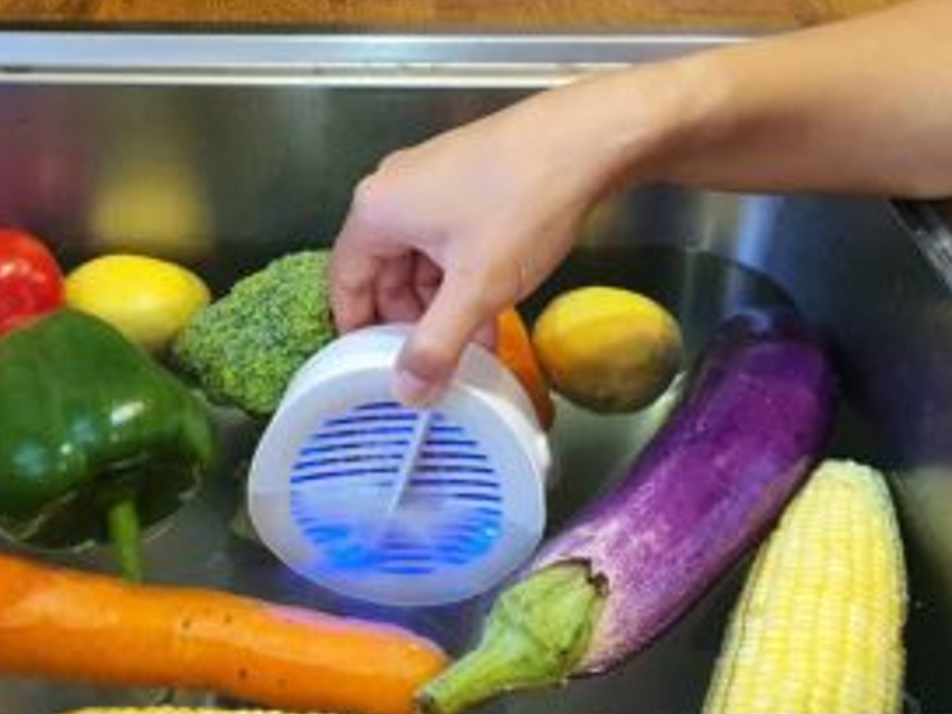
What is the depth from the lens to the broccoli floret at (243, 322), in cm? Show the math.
Opposite edges: (325, 249), (207, 396)
True span across the line of sight ≈ 10.0 cm
Span in pixels = √((325 − 207)² + (396 − 249)²) = 189 px
Focal length ≈ 1400 px
Depth = focal length × true span / span in pixels = 1400 × 10.0 / 189 = 74.1 cm
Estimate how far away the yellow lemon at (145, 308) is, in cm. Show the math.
Opposite edges: (79, 265), (188, 324)
True span across the line of sight ≈ 7.0 cm
Span in pixels = √((188 − 79)² + (324 − 265)²) = 124 px
Depth = focal length × true span / span in pixels = 1400 × 7.0 / 124 = 79.0 cm
